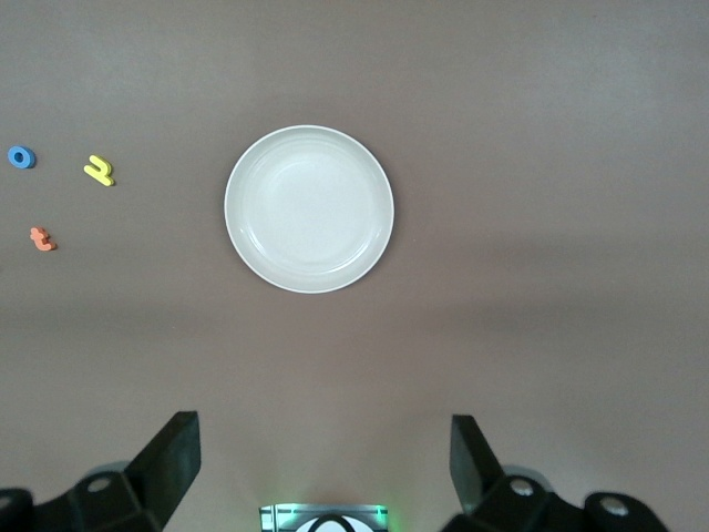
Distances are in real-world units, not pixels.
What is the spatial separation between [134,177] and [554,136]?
50.4cm

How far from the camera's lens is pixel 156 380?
23.29 inches

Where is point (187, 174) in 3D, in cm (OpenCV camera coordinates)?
(-20.4, -11.2, 51.4)

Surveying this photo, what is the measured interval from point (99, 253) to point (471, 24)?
52.3 centimetres

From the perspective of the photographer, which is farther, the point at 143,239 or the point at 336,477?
the point at 336,477

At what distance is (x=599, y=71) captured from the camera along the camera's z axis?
1.587 ft

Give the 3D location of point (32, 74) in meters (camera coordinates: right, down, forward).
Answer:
(-0.368, -0.218, 0.481)

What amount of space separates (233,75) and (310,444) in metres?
0.501

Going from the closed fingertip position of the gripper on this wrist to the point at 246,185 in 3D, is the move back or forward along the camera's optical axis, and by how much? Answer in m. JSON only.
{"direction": "forward", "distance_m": 0.341}

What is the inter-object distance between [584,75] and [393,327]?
1.231ft

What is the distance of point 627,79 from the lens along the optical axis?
1.596 feet

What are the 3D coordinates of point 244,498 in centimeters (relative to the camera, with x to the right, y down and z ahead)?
(-17.2, 35.1, 64.8)

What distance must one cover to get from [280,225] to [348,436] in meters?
0.319

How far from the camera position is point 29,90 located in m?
0.486

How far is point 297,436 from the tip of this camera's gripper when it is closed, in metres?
0.495

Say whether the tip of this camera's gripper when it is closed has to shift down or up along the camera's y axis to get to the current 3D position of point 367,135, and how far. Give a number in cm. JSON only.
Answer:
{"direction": "up", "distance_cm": 21.4}

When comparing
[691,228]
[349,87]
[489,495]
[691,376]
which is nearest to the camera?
[489,495]

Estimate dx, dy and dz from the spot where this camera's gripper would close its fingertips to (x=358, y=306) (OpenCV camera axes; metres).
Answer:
(0.012, -0.009, 0.398)

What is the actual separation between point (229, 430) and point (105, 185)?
1.211 ft

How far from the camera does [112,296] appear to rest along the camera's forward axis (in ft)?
1.826

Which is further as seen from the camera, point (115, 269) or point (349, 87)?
point (115, 269)

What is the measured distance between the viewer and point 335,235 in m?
0.531

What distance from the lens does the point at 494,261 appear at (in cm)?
54.6

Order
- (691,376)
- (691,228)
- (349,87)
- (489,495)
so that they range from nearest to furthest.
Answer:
1. (489,495)
2. (349,87)
3. (691,228)
4. (691,376)

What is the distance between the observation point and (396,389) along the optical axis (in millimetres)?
597

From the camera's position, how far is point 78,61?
1.568 feet
